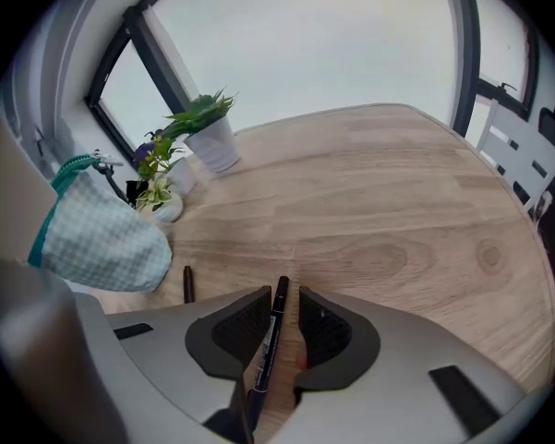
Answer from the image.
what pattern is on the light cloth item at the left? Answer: pale blue and white check
Between pixel column 286, row 254 and pixel column 231, row 114, which is further from where the shot was taken? Answer in a sentence. Answer: Between pixel column 231, row 114 and pixel column 286, row 254, the object deeper in the scene is pixel column 231, row 114.
Where along the depth axis is pixel column 287, row 213, counting from the camera in inches? Answer in a sentence. Answer: Pixel column 287, row 213 is at a depth of 6.3 inches.
Give me the depth of the black pen @ column 270, row 341. [inches] Answer in a sentence. Answer: The z-distance from the camera to the black pen @ column 270, row 341 is 3.4 inches.
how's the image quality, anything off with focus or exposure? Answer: The windows are blown out to white and the image looks a bit soft, with dark corners.
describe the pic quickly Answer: A gripper's fingers reach over a wooden table with dark pens, potted plants and a checked cloth item on it, with windows behind and a white chair at the right.
